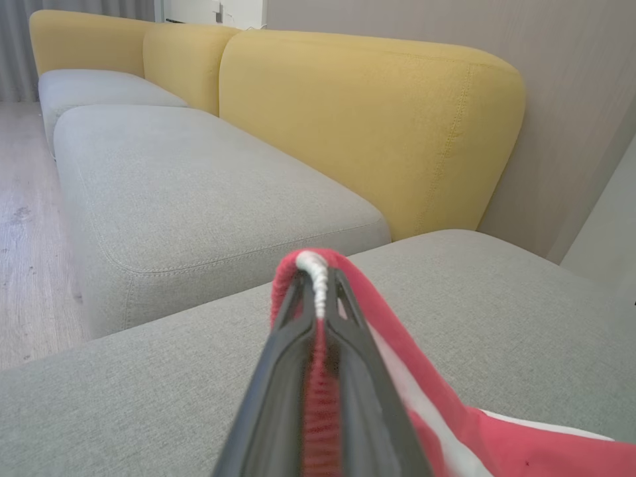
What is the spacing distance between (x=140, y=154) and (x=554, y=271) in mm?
843

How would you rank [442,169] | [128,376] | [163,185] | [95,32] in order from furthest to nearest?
[95,32]
[442,169]
[163,185]
[128,376]

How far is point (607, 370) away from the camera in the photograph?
319 millimetres

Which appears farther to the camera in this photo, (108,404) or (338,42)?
(338,42)

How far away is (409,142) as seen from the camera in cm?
69.9

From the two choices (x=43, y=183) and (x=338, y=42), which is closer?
(x=338, y=42)

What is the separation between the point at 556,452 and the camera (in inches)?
7.32

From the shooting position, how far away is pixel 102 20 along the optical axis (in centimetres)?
200.3

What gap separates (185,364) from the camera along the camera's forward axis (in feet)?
0.853

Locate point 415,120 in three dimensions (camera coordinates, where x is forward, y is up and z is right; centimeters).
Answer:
(68.4, 24.6, 20.3)

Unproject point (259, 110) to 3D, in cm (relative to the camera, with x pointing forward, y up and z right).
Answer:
(115.6, 44.9, -20.6)

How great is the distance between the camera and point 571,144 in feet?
2.382

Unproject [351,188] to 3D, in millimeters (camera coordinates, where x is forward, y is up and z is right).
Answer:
(844, 129, 87)

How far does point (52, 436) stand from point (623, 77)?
3.335 feet

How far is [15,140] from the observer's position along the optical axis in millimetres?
1732

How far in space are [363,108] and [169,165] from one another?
45.9cm

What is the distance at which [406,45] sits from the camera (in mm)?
740

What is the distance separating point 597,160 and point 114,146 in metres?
1.095

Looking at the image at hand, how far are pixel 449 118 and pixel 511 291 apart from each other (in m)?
0.376

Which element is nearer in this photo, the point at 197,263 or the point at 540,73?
the point at 197,263

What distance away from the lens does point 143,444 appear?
195mm

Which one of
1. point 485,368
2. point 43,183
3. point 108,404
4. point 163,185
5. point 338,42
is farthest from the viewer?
point 43,183

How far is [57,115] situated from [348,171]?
44.76 inches
